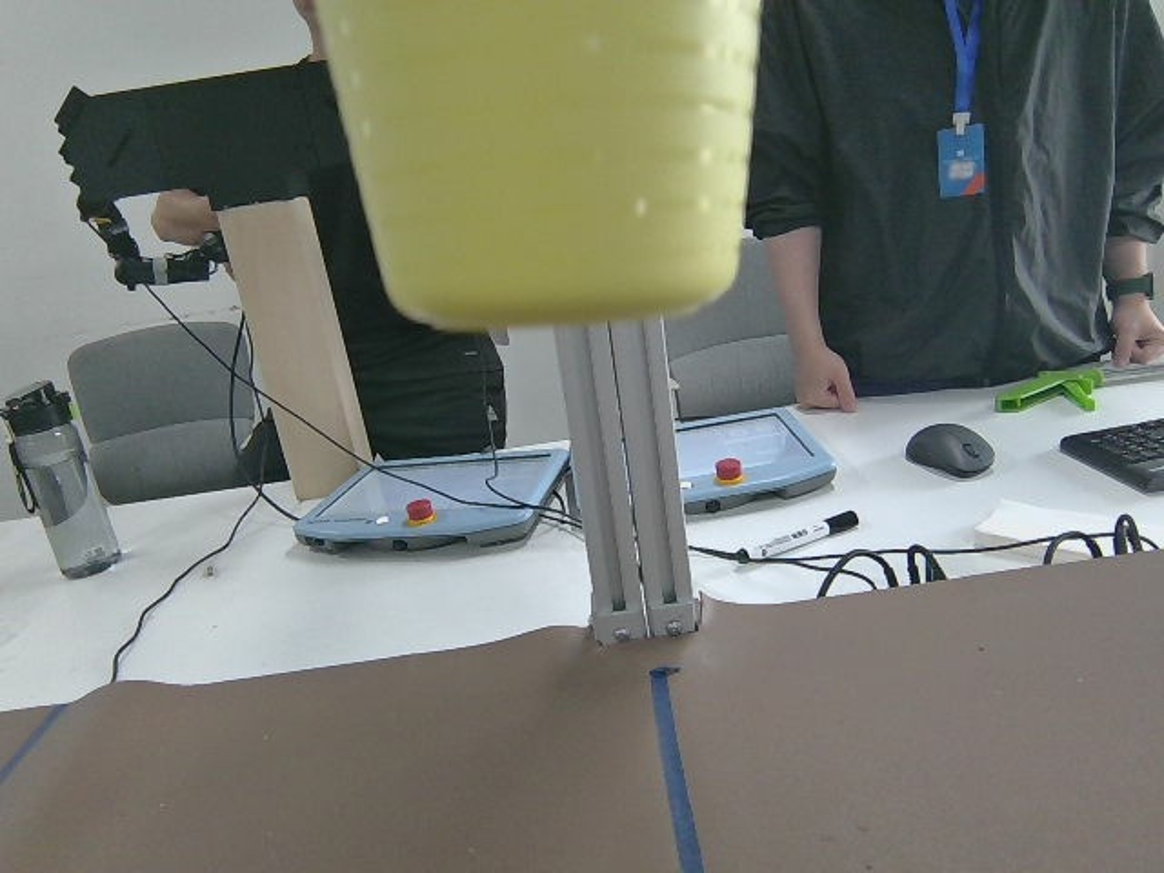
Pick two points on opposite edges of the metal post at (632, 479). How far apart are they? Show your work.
True span ~ 6.1 cm
Edge pixels: (577, 487), (678, 473)
Span in pixels = sqrt((678 - 577)**2 + (487 - 473)**2) = 102 px
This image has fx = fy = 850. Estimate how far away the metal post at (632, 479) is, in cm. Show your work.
Distance from the camera = focal length * true span / span in pixels = 850 * 6.1 / 102 = 50.8 cm
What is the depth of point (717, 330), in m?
2.103
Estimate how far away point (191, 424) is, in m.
2.159
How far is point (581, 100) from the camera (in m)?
0.237
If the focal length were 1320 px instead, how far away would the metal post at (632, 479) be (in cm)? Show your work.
Distance from the camera = focal length * true span / span in pixels = 1320 * 6.1 / 102 = 78.9 cm
